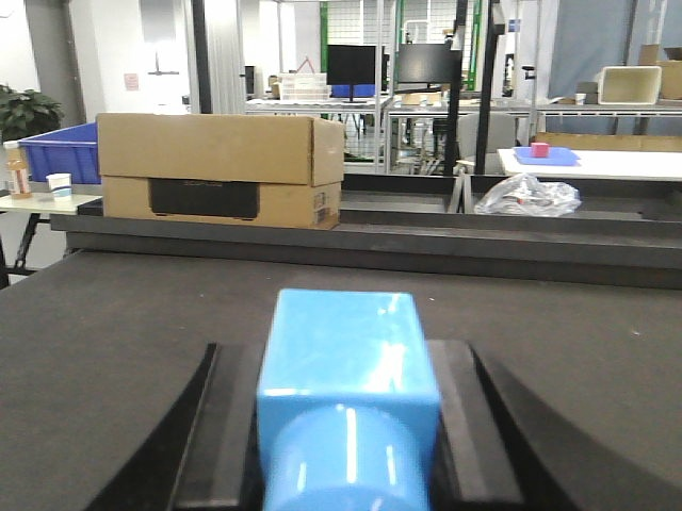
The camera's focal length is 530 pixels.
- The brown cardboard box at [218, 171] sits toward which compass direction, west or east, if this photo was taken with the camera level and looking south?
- East.
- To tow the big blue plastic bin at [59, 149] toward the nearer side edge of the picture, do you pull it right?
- No.
